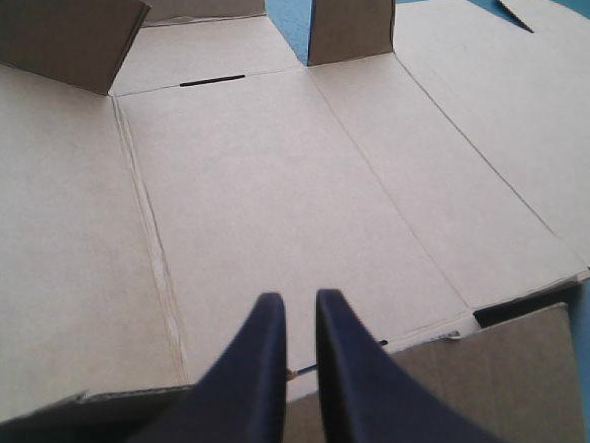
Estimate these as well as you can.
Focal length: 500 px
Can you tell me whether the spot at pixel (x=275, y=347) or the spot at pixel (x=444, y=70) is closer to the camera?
Pretty sure it's the spot at pixel (x=275, y=347).
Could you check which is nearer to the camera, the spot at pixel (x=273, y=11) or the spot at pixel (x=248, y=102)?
The spot at pixel (x=248, y=102) is closest.
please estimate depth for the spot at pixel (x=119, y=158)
Depth: 0.382 meters.
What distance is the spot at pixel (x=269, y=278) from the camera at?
Close to 0.324 meters.
